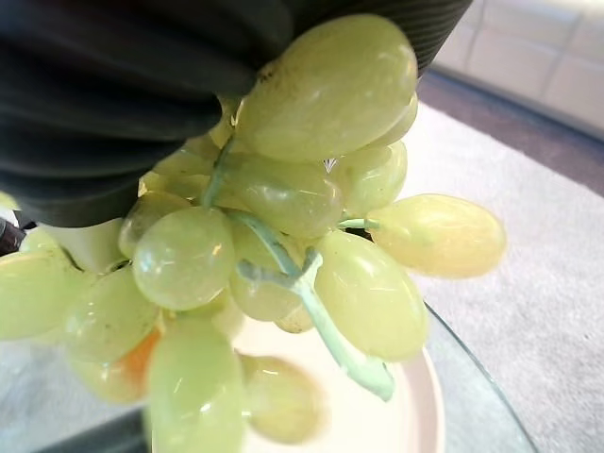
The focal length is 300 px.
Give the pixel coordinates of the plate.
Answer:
(378, 416)

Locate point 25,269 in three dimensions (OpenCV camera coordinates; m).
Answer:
(-0.069, 0.007, 0.079)

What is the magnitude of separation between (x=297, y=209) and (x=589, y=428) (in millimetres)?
549

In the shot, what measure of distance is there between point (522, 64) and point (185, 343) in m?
1.217

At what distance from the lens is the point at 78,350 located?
0.071 metres

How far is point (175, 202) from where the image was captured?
0.088 meters

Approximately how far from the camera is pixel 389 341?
0.082m

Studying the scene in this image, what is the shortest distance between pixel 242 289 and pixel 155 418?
39 millimetres

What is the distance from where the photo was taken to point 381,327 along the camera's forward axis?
8.3 cm

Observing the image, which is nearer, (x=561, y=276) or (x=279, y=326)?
(x=279, y=326)

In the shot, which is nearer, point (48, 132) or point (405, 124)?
point (48, 132)

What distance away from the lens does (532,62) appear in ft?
2.822

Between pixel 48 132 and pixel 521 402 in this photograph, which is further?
pixel 521 402

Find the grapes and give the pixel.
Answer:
(283, 217)

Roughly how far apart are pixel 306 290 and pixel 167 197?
0.157ft

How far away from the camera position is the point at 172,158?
8.5 centimetres

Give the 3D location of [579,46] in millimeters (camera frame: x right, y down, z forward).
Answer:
(747, -500, 743)

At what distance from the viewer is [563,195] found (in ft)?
2.068

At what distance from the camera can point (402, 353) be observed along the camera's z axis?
8.3 centimetres
